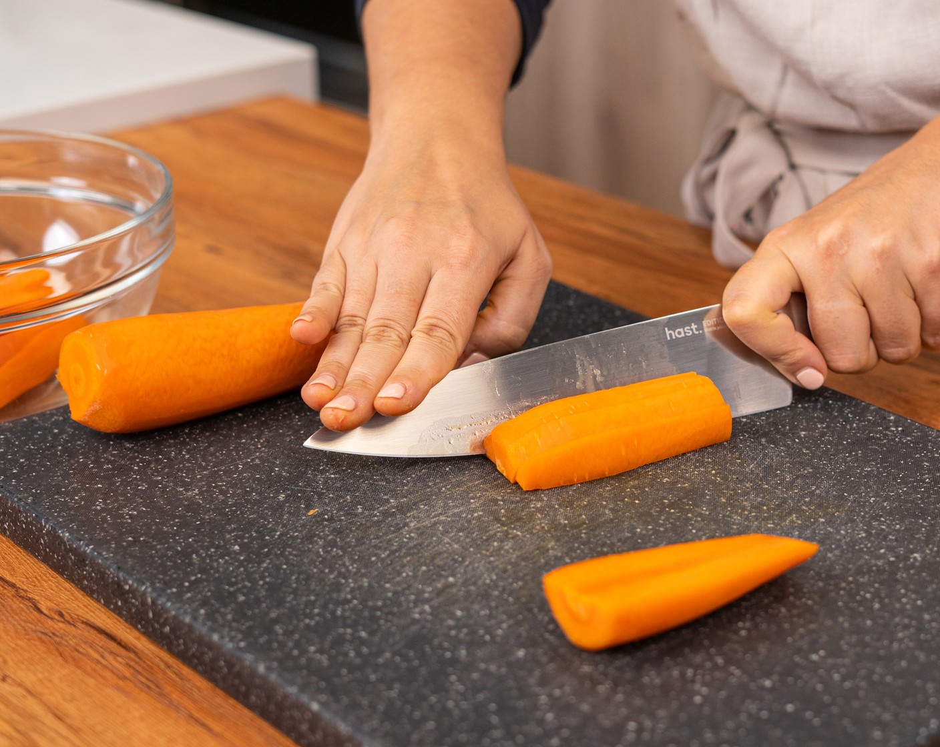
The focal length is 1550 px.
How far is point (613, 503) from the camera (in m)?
0.58
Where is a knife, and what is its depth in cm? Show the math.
Location: (567, 376)
Endpoints: (304, 443), (755, 353)
Size in pixels = √((755 − 304)² + (443 − 353)²) = 460 px
True size ≈ 18.8 cm
Distance from the camera = focal length × true size ÷ size in pixels = 1550 × 18.8 ÷ 460 = 63.3 cm
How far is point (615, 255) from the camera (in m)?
0.83
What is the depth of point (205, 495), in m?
0.59
